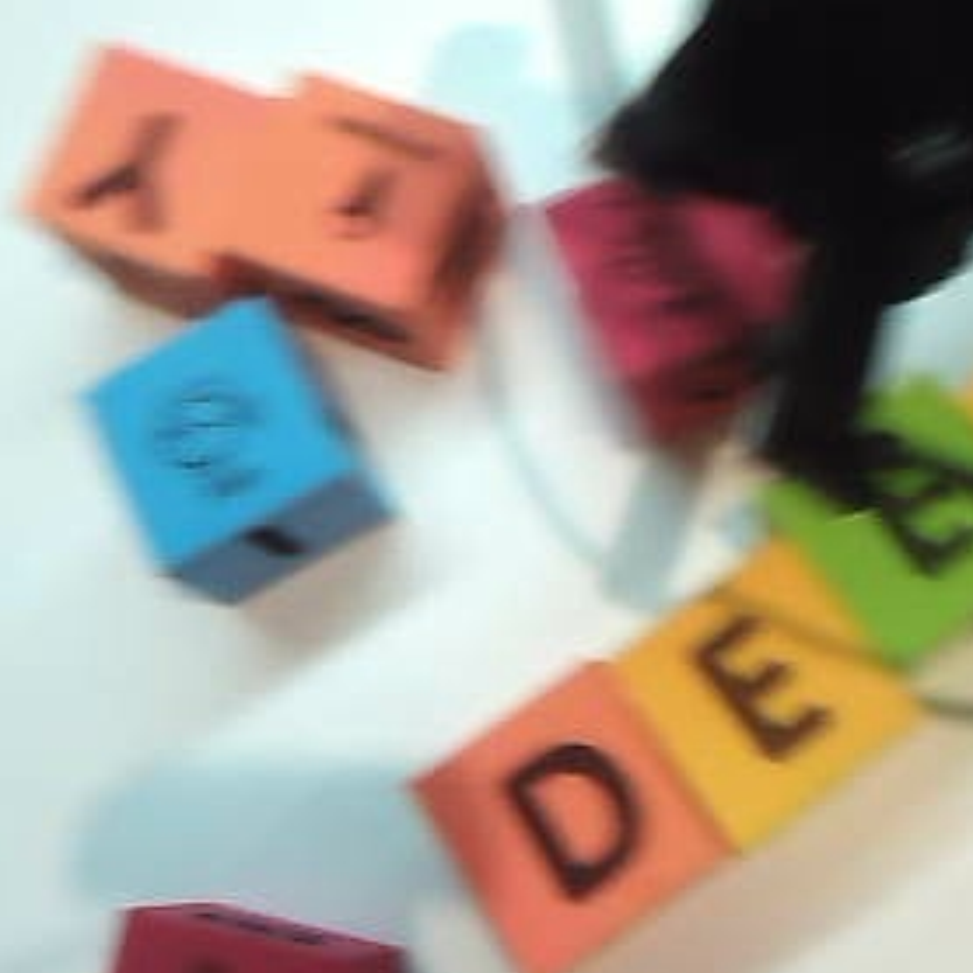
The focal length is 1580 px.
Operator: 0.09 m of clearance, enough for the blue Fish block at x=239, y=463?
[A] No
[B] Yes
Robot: B
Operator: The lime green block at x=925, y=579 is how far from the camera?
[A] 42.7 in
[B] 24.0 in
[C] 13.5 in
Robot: C
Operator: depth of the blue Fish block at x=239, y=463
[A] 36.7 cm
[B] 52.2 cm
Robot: A
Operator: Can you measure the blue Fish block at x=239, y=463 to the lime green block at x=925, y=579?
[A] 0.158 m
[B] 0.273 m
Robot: A
